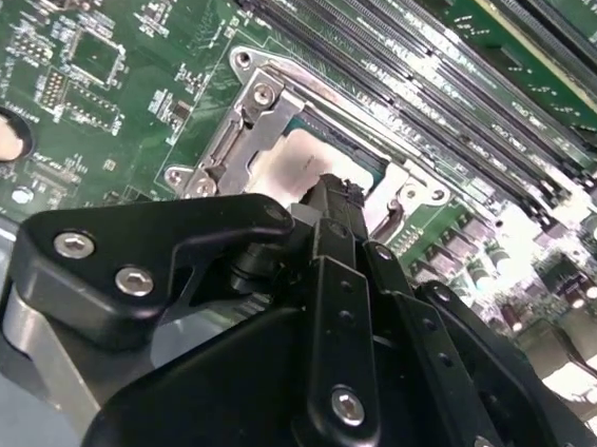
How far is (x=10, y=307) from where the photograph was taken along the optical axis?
0.235ft

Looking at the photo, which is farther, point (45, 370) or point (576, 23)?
point (576, 23)

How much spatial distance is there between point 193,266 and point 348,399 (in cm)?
4.4

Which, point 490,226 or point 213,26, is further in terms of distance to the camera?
point 490,226

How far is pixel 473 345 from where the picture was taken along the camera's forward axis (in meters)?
0.10

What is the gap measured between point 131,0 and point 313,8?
6.2 centimetres

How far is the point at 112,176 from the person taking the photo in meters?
0.18

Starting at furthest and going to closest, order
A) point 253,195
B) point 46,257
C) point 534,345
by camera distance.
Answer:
point 534,345 → point 253,195 → point 46,257

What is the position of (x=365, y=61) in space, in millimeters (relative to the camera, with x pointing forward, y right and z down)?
(147, 24, -57)

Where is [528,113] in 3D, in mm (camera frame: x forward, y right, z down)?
(154, 86, -41)

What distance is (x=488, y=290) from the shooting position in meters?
0.20

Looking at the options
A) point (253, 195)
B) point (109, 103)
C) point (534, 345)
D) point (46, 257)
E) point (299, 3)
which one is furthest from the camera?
point (534, 345)

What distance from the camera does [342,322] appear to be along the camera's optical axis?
0.08 metres

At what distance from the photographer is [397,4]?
0.448ft

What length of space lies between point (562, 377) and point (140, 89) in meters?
0.22

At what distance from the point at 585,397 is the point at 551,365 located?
0.080 feet

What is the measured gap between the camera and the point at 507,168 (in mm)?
165

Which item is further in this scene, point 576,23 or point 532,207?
point 532,207

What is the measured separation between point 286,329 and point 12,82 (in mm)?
151

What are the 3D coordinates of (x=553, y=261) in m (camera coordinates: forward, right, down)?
(0.188, 0.117, 0.018)

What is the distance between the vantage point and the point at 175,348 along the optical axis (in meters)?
0.19

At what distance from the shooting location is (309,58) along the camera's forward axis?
0.485ft
